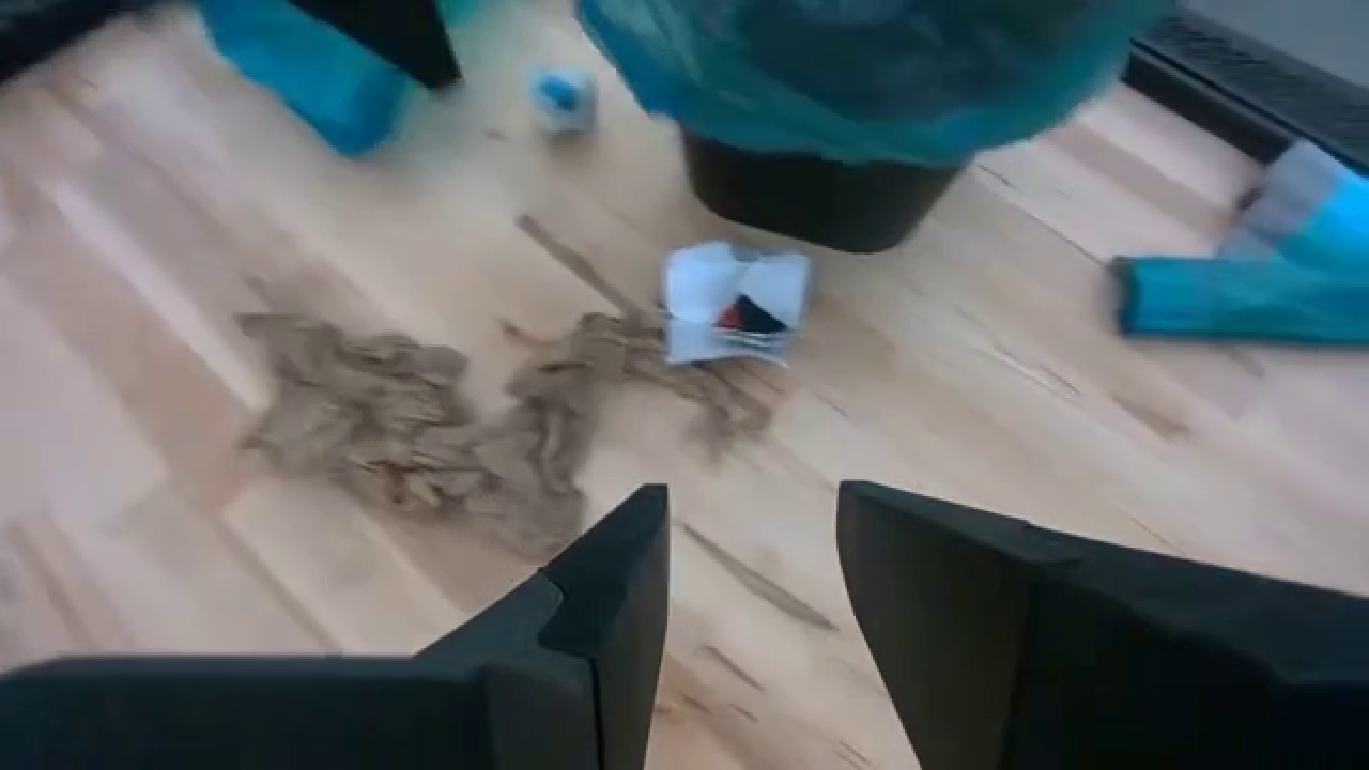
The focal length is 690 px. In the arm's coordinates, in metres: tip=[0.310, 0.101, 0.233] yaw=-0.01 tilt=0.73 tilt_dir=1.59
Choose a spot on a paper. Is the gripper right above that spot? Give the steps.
Paper: pixel (431, 418)
Spot straight below the gripper: (722, 608)
Gap right in the image ≈ -0.146 m
Gap up in the image ≈ 0.090 m
Image right, in the arm's axes = (cos(yaw), sin(yaw)) = (cos(-0.01), sin(-0.01)) = (1.000, -0.010)
Image up, in the arm's axes = (-sin(yaw), cos(yaw)) = (0.010, 1.000)
Move = gap right × image right + gap up × image up = -0.146 × (1.000, -0.010) + 0.090 × (0.010, 1.000) = (-0.145, 0.091) m
New position = tip + move = (0.310, 0.101) + (-0.145, 0.091) = (0.165, 0.192) m
Distance to move = √((-0.145)² + 0.091²) = 0.171 m
Lined up (within 0.02 m)? 0.171 ≥ 0.02, so no
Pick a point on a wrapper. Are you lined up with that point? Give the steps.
Wrapper: pixel (732, 302)
Spot straight below the gripper: (722, 608)
Gap right in the image ≈ 0.007 m
Gap up in the image ≈ 0.159 m
Image right, in the arm's axes = (cos(yaw), sin(yaw)) = (cos(-0.01), sin(-0.01)) = (1.000, -0.010)
Image up, in the arm's axes = (-sin(yaw), cos(yaw)) = (0.010, 1.000)
Move = gap right × image right + gap up × image up = 0.007 × (1.000, -0.010) + 0.159 × (0.010, 1.000) = (0.009, 0.159) m
New position = tip + move = (0.310, 0.101) + (0.009, 0.159) = (0.319, 0.260) m
Distance to move = √(0.009² + 0.159²) = 0.159 m
Lined up (within 0.02 m)? 0.159 ≥ 0.02, so no
